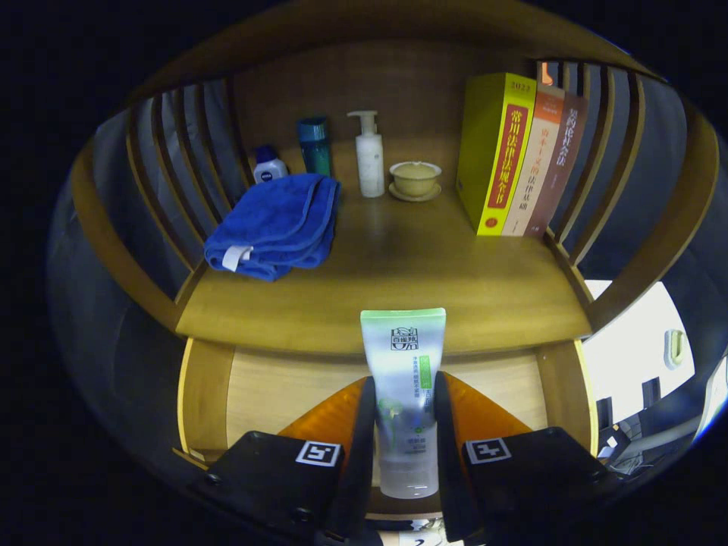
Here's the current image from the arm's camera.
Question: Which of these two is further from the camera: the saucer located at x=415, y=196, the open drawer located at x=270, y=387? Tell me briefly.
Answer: The saucer is more distant.

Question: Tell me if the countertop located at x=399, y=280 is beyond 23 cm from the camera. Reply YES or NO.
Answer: YES

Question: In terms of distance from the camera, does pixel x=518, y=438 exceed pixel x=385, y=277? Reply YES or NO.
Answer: NO

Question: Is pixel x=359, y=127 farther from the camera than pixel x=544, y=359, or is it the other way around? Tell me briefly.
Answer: Pixel x=359, y=127, by depth.

